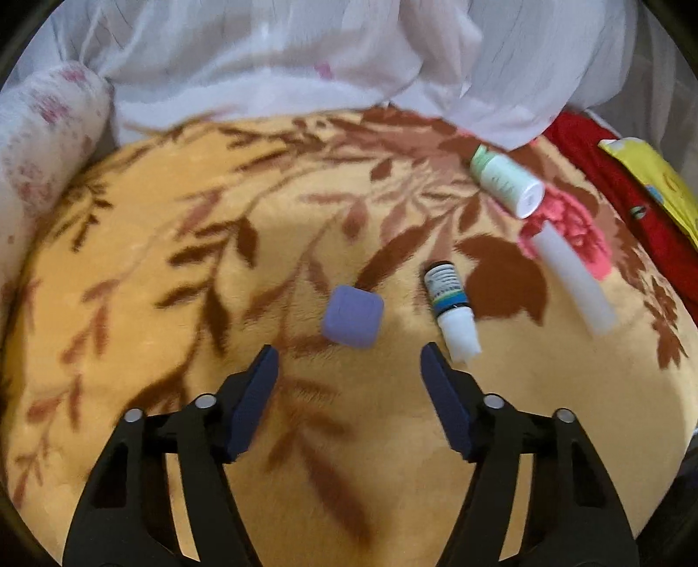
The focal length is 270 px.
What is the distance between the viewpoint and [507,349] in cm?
15.5

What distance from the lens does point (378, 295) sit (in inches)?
6.78

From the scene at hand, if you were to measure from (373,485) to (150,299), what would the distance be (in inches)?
6.97

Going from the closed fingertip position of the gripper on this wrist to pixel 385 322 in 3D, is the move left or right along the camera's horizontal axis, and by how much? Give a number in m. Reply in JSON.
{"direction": "right", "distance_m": 0.021}

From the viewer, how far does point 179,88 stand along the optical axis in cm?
28.3

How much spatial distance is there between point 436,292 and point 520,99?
416 mm

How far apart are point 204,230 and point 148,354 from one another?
10.7 cm

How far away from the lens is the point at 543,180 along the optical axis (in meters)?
0.300

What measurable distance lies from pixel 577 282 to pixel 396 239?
0.524ft

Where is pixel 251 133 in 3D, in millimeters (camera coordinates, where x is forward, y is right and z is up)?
(295, -130, 196)

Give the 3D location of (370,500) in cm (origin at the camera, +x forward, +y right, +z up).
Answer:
(9.1, 0.9, -9.8)

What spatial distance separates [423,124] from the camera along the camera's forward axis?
345mm

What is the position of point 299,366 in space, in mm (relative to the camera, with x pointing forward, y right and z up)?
(143, -29, -46)

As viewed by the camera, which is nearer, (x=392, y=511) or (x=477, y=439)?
(x=477, y=439)

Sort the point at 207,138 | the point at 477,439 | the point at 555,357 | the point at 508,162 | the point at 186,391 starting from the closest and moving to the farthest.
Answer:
1. the point at 477,439
2. the point at 186,391
3. the point at 555,357
4. the point at 508,162
5. the point at 207,138

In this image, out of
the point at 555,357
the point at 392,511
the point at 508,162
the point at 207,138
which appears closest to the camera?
the point at 392,511

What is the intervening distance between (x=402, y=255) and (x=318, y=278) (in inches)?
2.45

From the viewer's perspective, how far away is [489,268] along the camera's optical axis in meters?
0.194

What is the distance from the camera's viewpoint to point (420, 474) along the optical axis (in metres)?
0.102

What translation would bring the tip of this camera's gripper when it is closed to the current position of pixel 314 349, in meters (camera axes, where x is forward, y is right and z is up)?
(0.019, -0.021, -0.003)

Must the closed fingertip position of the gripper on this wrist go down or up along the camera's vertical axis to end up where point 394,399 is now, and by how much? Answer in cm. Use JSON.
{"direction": "down", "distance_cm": 2.8}

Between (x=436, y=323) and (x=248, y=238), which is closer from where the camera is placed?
(x=436, y=323)

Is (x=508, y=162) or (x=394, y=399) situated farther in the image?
(x=508, y=162)

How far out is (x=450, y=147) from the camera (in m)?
0.317

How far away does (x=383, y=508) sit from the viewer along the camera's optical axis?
0.087 metres

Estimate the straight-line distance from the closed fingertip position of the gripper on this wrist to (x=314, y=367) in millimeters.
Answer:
27

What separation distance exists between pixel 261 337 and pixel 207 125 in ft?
1.160
